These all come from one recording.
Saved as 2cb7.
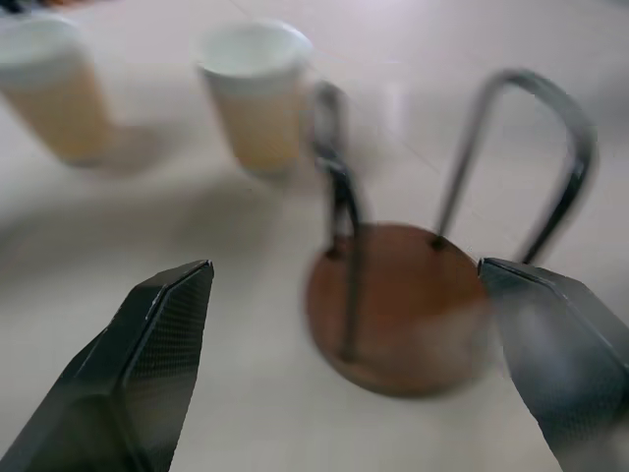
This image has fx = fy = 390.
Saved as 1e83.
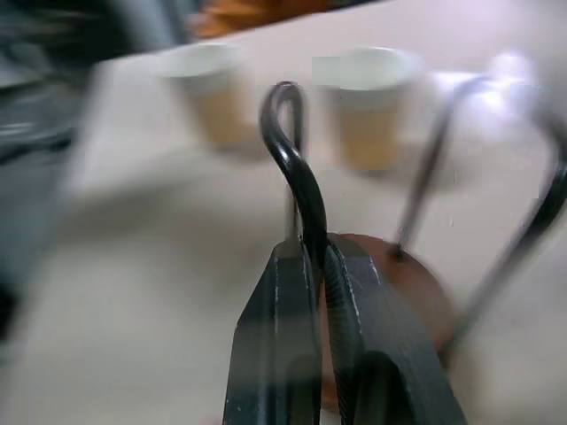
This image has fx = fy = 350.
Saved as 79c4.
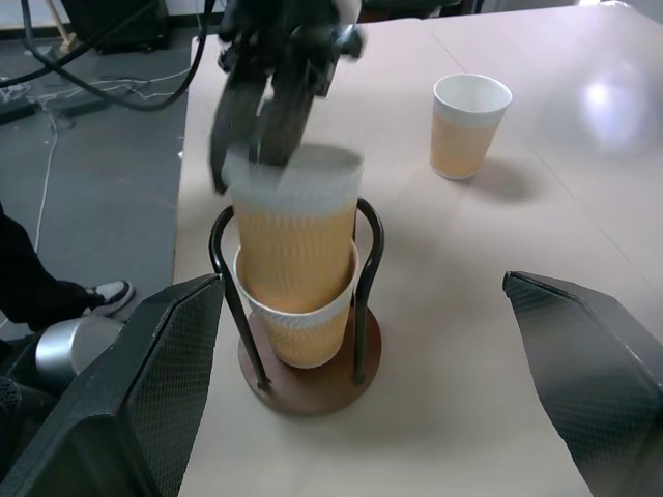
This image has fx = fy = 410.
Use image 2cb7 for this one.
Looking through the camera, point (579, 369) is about 2.6 in away.
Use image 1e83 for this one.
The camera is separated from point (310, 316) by 2.5 in.
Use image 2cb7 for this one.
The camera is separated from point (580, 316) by 2.6 in.
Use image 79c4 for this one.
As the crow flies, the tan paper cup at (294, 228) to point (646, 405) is 5.6 in.
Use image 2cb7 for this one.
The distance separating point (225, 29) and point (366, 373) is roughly 9.6 in.
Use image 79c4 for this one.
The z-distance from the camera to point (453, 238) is 14.4 in.
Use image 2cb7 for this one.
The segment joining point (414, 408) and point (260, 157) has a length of 7.7 in.
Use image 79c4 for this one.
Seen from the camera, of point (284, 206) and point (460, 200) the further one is point (460, 200).
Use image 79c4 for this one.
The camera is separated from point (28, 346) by 16.4 in.
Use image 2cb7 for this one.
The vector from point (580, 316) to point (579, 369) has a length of 0.4 in.
